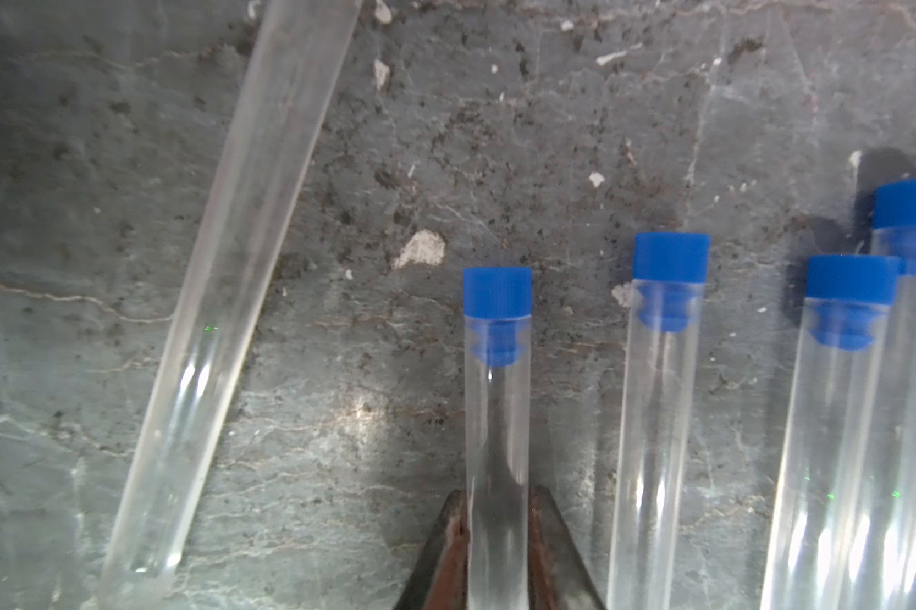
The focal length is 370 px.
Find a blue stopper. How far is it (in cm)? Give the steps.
Location: (668, 254)
Edge pixels: (634, 254), (707, 259)
Size in pixels = √((707 − 634)² + (259 − 254)²) = 73 px
Physical size ≈ 1.6 cm
Distance from the camera = focal length × physical size / size in pixels = 370 × 1.6 / 73 = 8.1 cm
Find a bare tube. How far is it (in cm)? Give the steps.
Location: (309, 21)
Edge pixels: (184, 284), (259, 309)
Size in pixels = √((259 − 184)² + (309 − 284)²) = 79 px
Physical size ≈ 1.8 cm
Distance from the camera = focal length × physical size / size in pixels = 370 × 1.8 / 79 = 8.4 cm
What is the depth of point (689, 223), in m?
0.092
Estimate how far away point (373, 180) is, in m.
0.087
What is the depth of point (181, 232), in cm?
8.7
